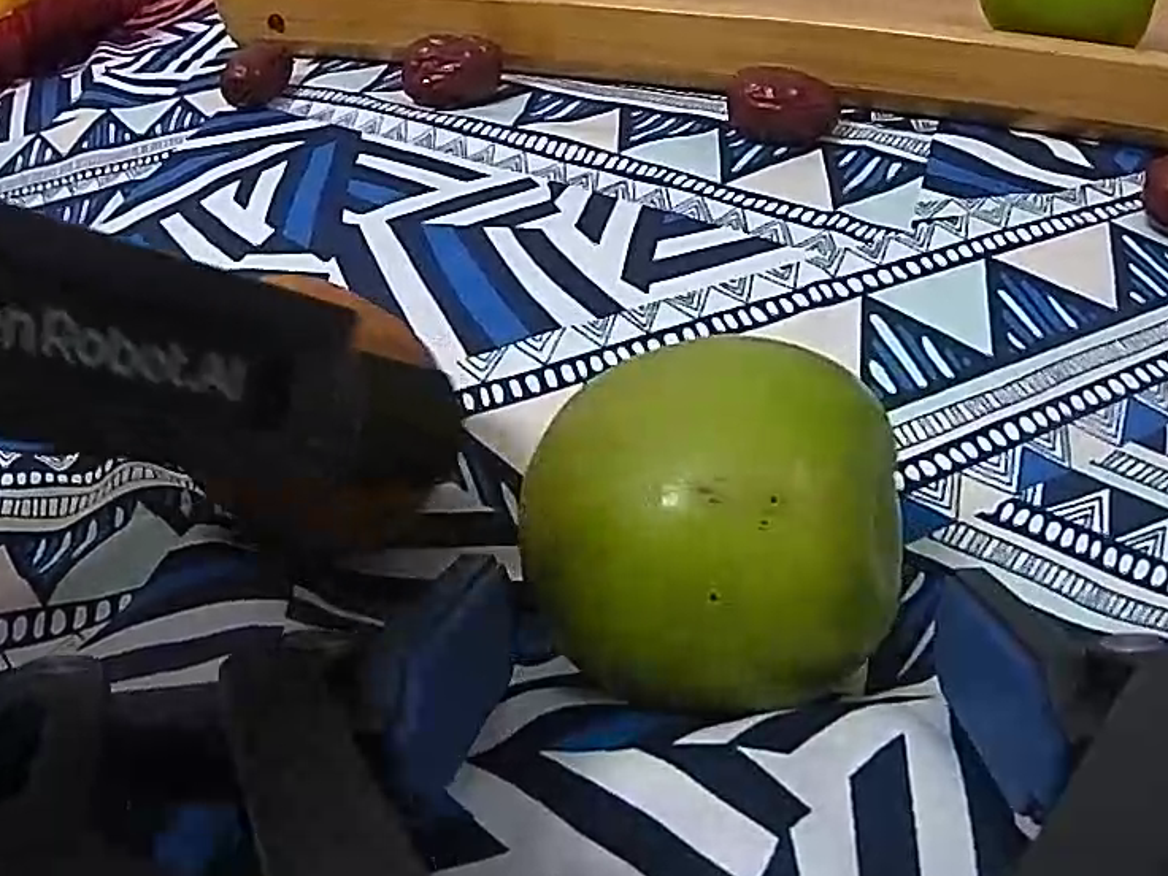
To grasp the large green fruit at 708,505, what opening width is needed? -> Approximately 5 centimeters
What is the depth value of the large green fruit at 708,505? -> Approximately 15 centimeters
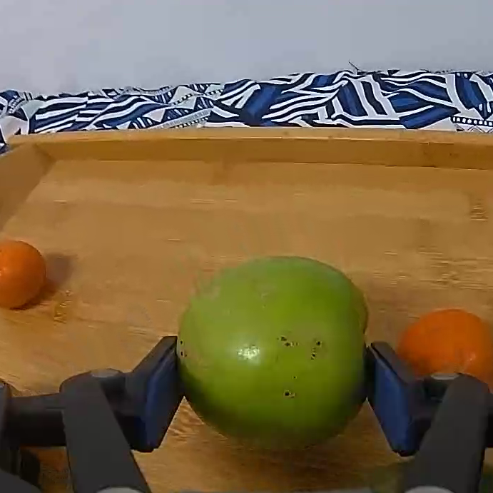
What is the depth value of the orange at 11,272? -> Approximately 23 centimeters
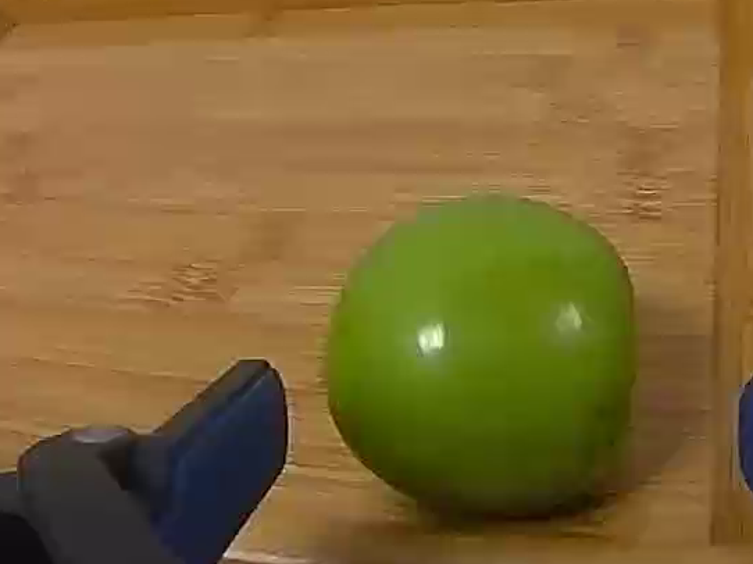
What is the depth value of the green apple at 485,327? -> Approximately 16 centimeters
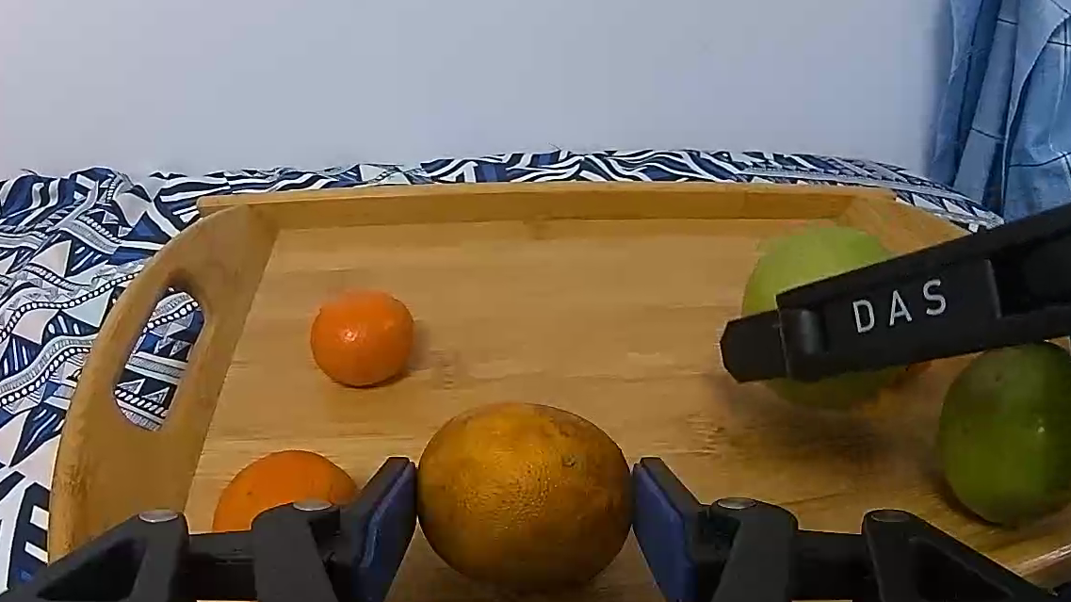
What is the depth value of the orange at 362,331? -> Approximately 23 centimeters
